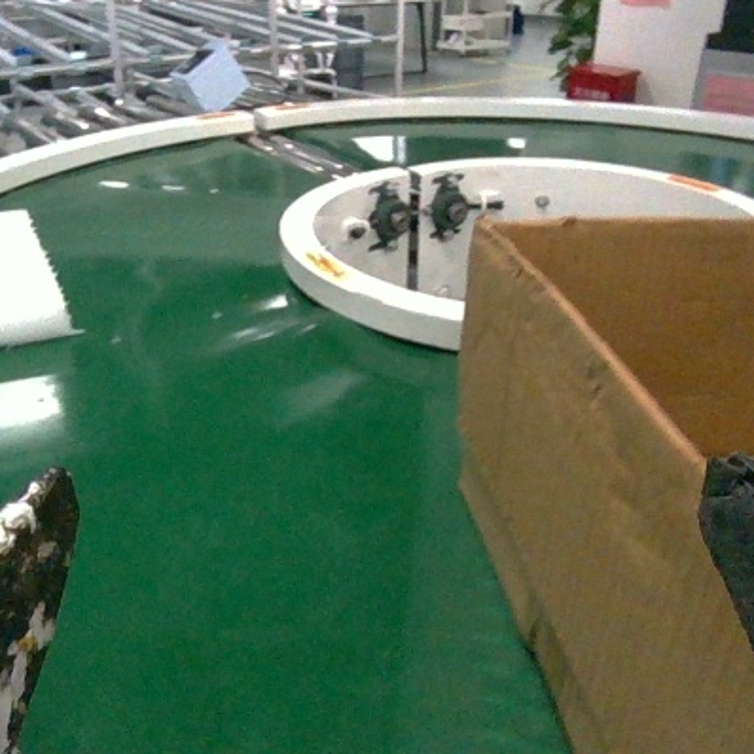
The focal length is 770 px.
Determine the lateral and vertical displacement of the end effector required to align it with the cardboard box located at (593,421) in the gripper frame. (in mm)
right 93 millimetres, down 117 millimetres

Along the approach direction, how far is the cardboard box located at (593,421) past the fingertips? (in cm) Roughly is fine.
16 centimetres

